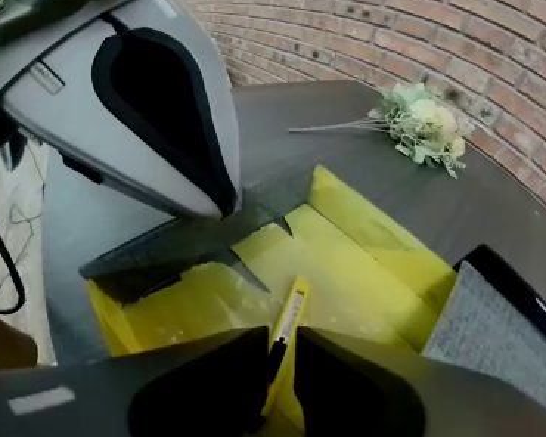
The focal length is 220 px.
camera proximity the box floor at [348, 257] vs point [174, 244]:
point [174, 244]
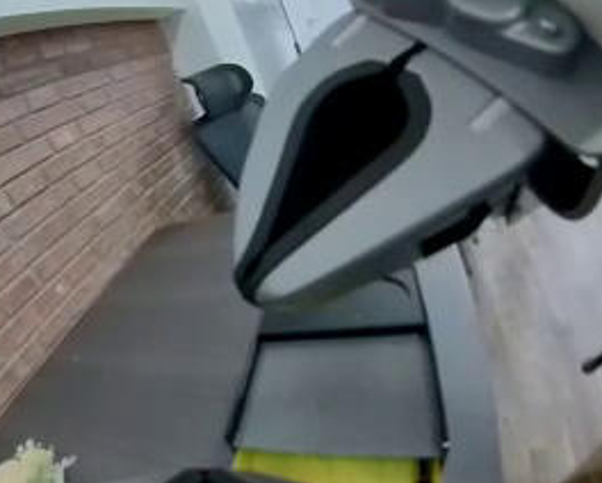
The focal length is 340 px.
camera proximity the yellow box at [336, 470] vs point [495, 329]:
the yellow box at [336, 470]
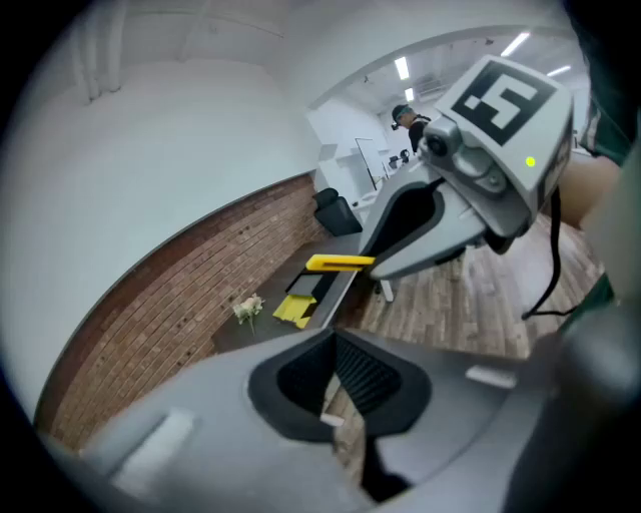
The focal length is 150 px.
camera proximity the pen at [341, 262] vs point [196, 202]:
the pen at [341, 262]
